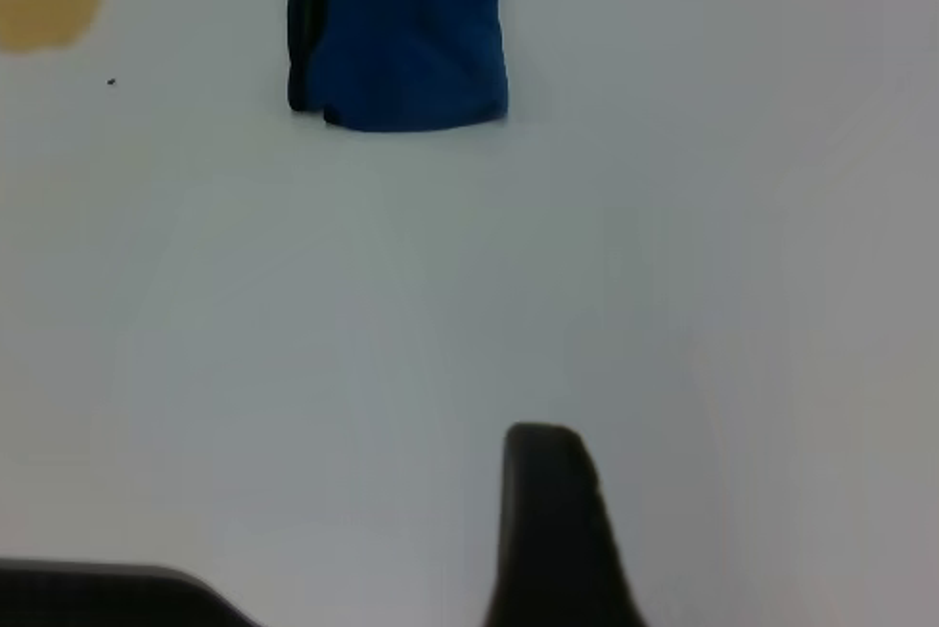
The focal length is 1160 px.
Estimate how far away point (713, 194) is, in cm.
54.7
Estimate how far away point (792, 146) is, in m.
0.556
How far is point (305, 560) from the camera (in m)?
0.474
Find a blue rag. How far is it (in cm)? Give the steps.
Location: (397, 29)
Edges: (288, 28), (501, 28)
Apparent size = 501 - 288 = 213 px
Real size ≈ 10.9 cm
Depth = focal length · real size / apparent size = 1160 · 10.9 / 213 = 59.4 cm
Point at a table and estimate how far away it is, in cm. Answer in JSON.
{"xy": [297, 330], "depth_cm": 52.7}
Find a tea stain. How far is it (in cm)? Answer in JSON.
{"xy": [37, 0], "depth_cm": 64.1}
